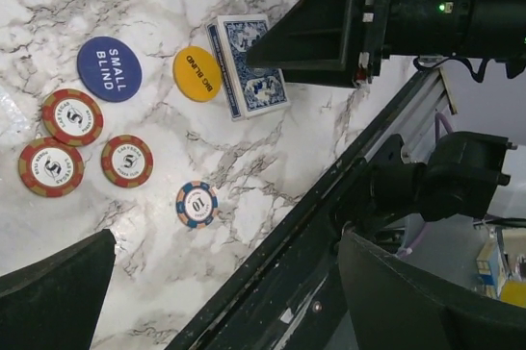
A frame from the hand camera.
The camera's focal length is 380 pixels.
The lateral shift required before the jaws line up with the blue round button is 91 mm to the left.
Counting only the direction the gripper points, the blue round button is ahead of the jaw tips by 168 mm.
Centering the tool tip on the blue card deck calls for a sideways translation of 19 mm to the right.
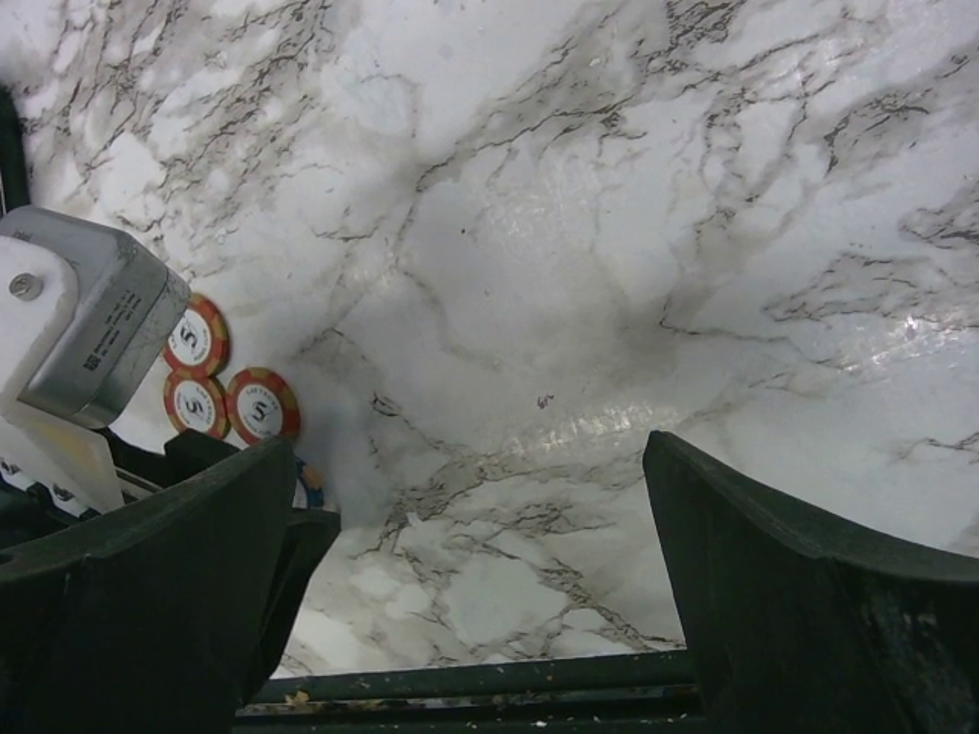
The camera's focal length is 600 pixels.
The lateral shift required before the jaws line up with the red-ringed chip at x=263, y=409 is 97 mm to the left.
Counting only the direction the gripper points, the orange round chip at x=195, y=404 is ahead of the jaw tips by 91 mm.
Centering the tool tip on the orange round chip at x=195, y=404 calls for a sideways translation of 136 mm to the left.
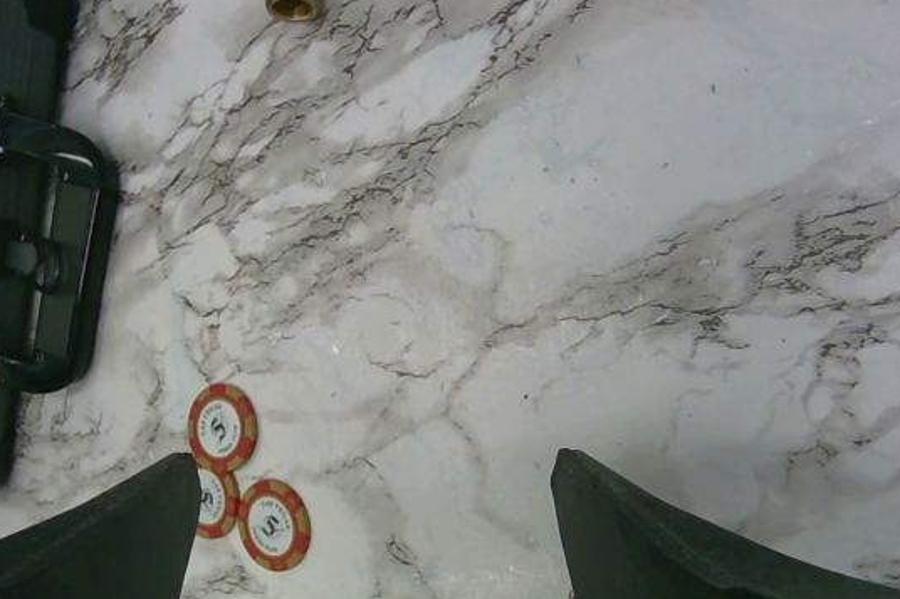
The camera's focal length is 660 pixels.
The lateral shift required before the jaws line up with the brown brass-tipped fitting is 34 mm to the left.
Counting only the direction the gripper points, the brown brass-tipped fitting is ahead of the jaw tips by 195 mm.
